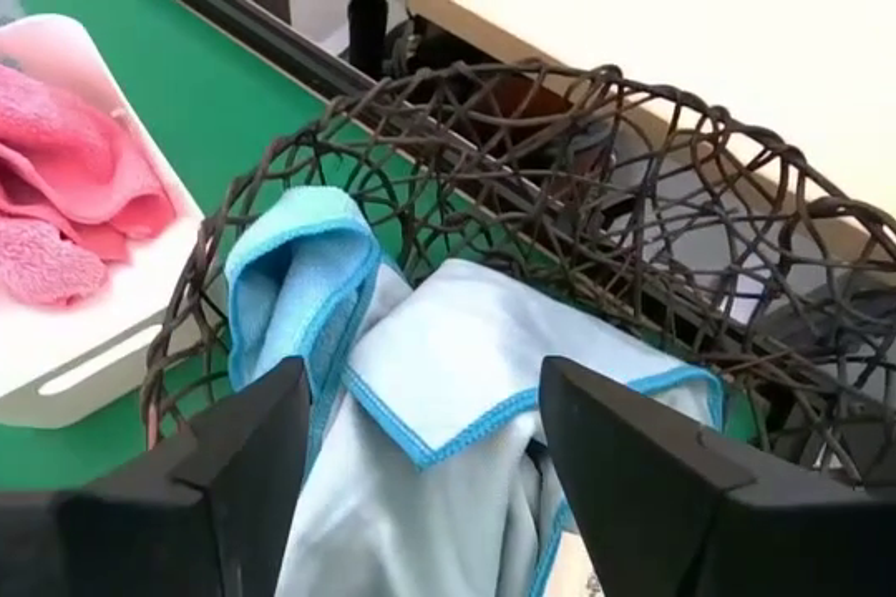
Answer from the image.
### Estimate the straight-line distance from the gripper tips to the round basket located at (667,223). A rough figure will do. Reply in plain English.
The gap between the jaw tips and the round basket located at (667,223) is about 10 in.

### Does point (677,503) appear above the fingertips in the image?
No.

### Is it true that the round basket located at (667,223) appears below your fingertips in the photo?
No.

